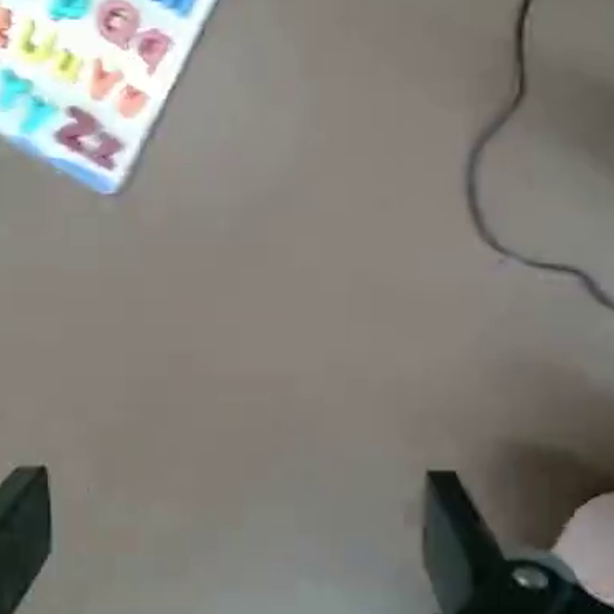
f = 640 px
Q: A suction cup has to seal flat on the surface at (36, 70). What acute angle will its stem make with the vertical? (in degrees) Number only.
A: 1
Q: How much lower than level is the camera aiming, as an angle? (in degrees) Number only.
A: 79
